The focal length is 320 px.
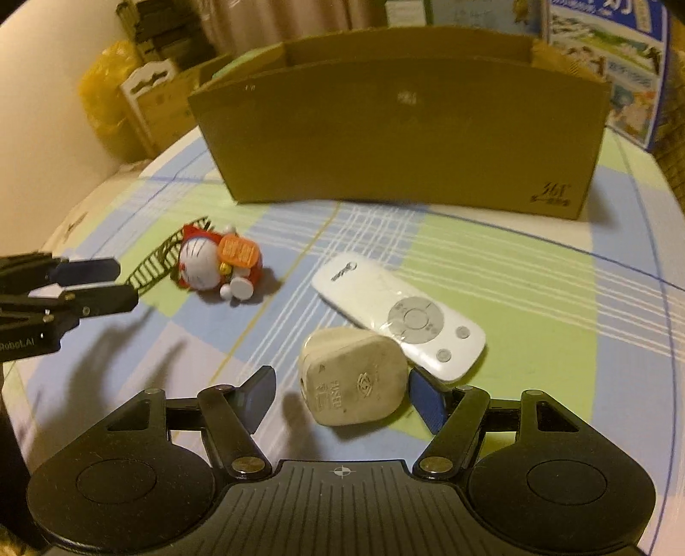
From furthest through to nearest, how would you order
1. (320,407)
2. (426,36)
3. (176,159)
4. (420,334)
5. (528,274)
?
1. (176,159)
2. (426,36)
3. (528,274)
4. (420,334)
5. (320,407)

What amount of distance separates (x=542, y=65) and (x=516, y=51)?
55 millimetres

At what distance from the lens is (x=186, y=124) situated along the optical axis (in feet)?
3.426

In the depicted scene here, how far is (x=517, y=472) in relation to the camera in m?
0.050

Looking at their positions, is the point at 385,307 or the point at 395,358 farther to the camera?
the point at 385,307

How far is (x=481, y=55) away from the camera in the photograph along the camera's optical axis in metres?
0.281

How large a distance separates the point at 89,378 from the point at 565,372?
356mm

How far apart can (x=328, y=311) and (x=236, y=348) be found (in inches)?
2.63

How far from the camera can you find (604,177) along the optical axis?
25.3 centimetres

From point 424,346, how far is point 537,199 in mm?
166

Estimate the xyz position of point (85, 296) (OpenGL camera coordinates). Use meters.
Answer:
(-0.150, 0.000, -0.143)

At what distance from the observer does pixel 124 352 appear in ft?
0.715

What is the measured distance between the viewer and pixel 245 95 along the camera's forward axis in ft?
0.682

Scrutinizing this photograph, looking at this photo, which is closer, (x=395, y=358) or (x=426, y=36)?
(x=395, y=358)

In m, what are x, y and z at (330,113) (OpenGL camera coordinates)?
(-0.009, 0.135, -0.210)

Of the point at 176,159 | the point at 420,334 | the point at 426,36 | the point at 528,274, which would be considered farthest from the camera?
the point at 176,159

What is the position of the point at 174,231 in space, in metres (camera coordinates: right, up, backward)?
(-0.183, 0.071, -0.311)

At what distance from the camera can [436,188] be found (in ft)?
0.800

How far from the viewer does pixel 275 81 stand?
194mm

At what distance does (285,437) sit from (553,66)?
39.2 cm

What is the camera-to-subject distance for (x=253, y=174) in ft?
0.913

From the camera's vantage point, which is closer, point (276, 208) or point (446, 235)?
point (446, 235)

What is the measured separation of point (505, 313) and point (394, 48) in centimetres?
34.5
